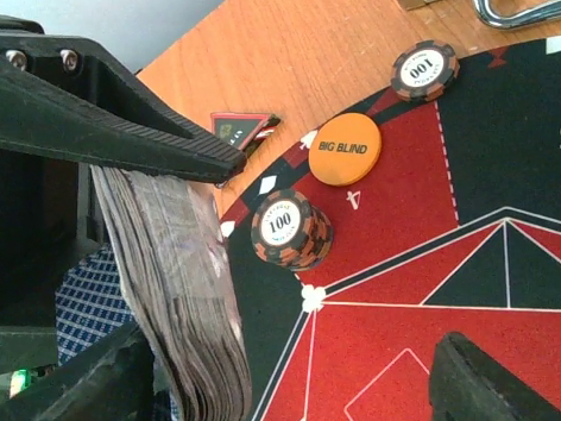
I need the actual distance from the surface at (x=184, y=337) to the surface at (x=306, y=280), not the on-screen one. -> 7.4 inches
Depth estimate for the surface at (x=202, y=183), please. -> 4.9 inches
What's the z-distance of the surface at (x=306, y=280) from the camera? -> 10.8 inches
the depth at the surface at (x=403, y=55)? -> 11.0 inches
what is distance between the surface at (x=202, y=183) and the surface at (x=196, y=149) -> 0.4 inches
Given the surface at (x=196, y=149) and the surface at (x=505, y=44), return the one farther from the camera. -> the surface at (x=505, y=44)
